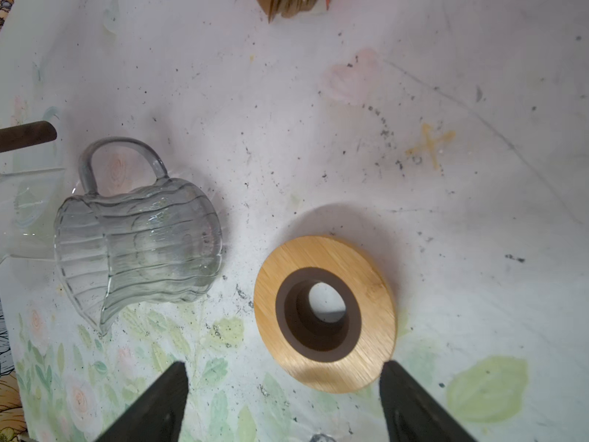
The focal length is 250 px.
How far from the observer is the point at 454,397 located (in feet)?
0.505

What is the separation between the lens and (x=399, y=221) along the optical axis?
16.4cm

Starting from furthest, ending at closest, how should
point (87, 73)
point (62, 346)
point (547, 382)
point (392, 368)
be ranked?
point (62, 346)
point (87, 73)
point (547, 382)
point (392, 368)

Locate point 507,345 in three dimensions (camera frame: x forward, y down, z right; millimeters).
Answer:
(142, 66, 121)

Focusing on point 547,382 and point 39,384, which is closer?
point 547,382

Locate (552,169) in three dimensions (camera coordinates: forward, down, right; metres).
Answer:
(0.133, -0.024, 0.130)

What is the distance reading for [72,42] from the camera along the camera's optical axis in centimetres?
32.0

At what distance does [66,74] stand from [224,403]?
0.440 metres

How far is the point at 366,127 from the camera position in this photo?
0.170 m

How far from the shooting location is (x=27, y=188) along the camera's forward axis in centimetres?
25.6

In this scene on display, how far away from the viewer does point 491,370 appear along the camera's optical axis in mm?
146

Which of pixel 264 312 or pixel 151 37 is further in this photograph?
pixel 151 37

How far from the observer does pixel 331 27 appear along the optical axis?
0.177m

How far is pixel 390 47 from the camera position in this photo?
162mm

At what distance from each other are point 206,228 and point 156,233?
0.037 m

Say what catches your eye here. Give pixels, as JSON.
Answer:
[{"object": "wooden ring", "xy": [326, 313]}, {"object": "glass carafe", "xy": [140, 252]}]

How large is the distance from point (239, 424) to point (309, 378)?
0.405 feet

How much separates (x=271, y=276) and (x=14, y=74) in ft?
1.860
